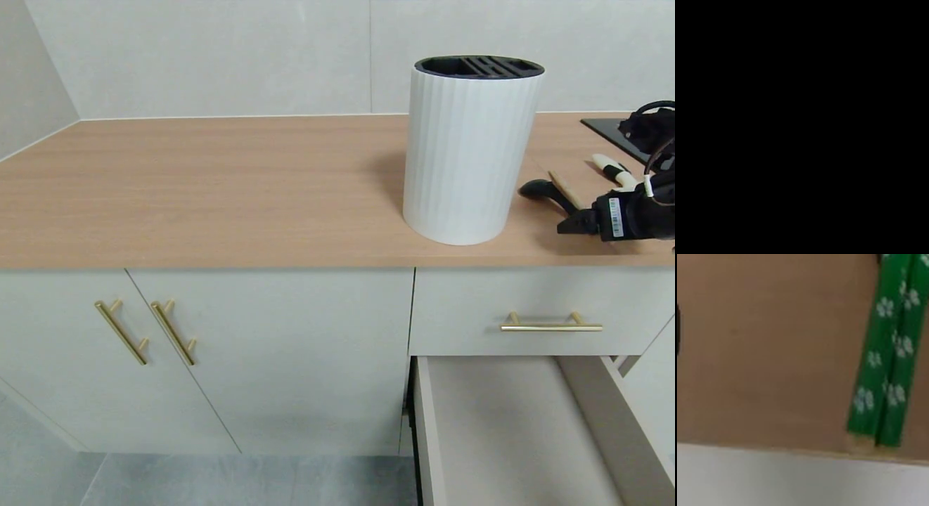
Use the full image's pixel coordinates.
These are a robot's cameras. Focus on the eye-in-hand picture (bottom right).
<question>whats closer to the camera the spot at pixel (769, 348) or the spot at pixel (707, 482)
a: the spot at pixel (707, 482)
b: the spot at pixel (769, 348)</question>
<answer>b: the spot at pixel (769, 348)</answer>
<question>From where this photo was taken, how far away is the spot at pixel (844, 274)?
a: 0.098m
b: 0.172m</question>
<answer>b: 0.172m</answer>
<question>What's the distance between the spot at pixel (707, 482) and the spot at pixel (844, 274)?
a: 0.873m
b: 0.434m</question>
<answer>b: 0.434m</answer>
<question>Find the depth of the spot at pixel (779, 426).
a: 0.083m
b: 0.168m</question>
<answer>b: 0.168m</answer>
